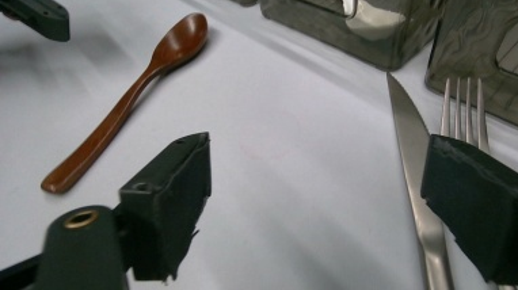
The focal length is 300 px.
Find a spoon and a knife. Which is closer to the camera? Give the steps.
Spoon: pixel (182, 42), depth: about 24.7 cm
Knife: pixel (410, 128), depth: about 17.1 cm
Compare the depths: 17.1 < 24.7
Answer: knife
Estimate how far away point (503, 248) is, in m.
0.07
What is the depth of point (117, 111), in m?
0.21
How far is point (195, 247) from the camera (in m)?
0.14
